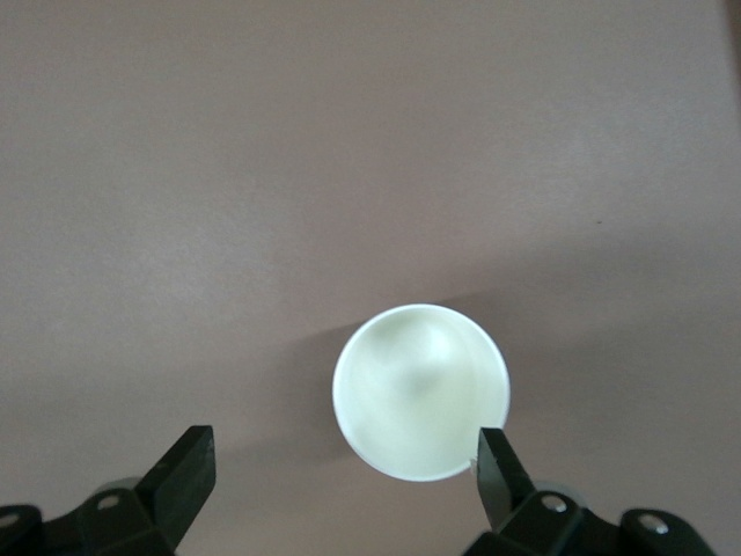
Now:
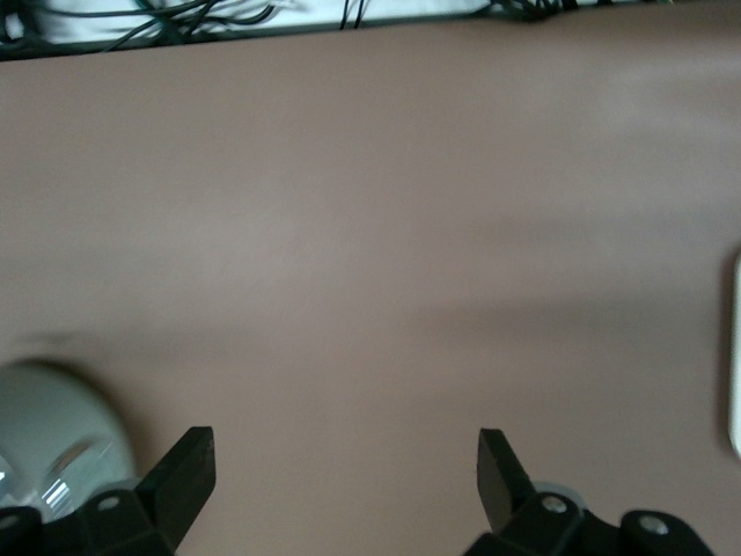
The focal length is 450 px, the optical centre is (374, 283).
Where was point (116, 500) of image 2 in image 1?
on the gripper
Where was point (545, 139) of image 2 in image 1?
out of view
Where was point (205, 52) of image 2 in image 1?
out of view
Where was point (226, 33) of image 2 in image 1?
out of view
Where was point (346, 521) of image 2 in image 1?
[198, 404]
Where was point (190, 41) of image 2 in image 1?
out of view
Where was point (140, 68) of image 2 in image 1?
out of view
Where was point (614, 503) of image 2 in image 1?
[620, 273]
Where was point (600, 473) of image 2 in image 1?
[588, 228]
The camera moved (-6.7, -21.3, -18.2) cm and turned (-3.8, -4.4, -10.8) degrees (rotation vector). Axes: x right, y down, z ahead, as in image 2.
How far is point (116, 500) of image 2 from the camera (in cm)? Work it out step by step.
Match in image 1: it moves with the camera, so can't triangulate
Depth by eye ≈ 10.8 cm
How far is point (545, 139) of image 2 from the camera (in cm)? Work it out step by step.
Match in image 1: out of view, so can't triangulate
Depth by eye ≈ 42.3 cm
